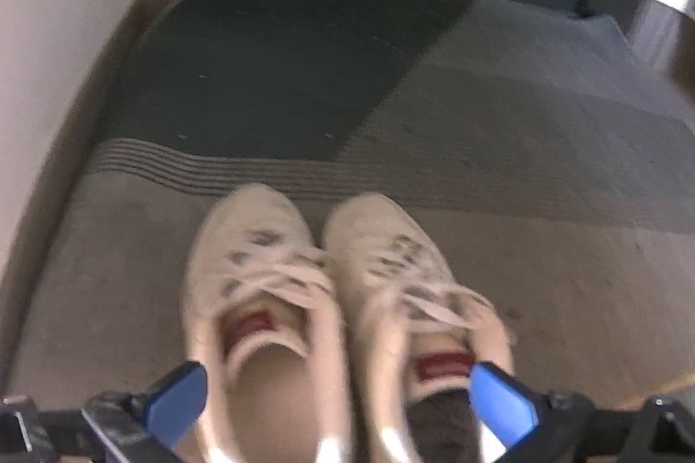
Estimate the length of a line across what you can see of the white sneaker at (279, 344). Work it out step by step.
True size ≈ 8.6 cm
Endpoints: (189, 356), (343, 336)
Size in pixels = √((343 − 189)² + (356 − 336)²) = 155 px
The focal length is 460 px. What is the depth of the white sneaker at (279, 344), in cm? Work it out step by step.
Depth = focal length × true size / size in pixels = 460 × 8.6 / 155 = 25.5 cm
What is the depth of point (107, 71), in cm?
50.3
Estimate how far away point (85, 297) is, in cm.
33.5
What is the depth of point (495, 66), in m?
0.680
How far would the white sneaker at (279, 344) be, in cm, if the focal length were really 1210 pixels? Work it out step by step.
Depth = focal length × true size / size in pixels = 1210 × 8.6 / 155 = 67.1 cm
